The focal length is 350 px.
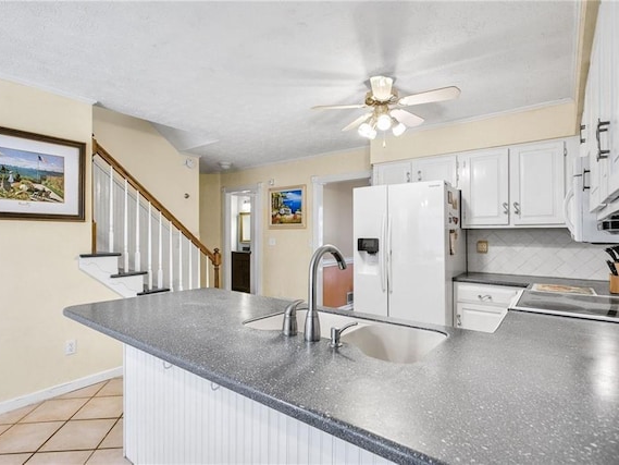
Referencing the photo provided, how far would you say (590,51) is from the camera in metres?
1.80

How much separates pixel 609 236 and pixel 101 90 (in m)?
3.20

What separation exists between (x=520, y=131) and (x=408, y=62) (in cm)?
143

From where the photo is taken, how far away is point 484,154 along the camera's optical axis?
3.13 m

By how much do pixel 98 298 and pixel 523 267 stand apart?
12.0 feet

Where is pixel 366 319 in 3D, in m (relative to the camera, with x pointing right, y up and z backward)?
(0.24, -0.37, -1.48)

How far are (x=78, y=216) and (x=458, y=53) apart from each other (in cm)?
284

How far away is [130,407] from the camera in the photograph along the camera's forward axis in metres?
1.68

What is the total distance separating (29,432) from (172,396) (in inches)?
54.9

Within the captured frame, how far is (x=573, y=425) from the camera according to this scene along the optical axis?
2.17ft

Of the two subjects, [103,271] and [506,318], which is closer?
[506,318]

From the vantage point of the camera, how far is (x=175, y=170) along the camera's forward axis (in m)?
4.15

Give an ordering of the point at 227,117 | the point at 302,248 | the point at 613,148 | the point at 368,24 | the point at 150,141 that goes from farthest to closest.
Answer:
the point at 302,248 → the point at 150,141 → the point at 227,117 → the point at 368,24 → the point at 613,148

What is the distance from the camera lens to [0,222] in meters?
2.23

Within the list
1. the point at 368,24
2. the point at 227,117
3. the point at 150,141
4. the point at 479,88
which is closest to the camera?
the point at 368,24

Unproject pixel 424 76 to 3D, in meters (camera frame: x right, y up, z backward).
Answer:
(0.76, 1.02, -2.31)

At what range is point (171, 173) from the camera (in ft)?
13.4

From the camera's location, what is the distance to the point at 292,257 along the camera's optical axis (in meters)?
4.87

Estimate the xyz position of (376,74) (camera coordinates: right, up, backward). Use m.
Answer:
(0.43, 1.01, -2.24)

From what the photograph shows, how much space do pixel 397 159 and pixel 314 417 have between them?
3.20 meters

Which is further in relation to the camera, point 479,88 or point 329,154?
point 329,154

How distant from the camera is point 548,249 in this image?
3.10 metres

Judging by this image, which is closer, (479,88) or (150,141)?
(479,88)
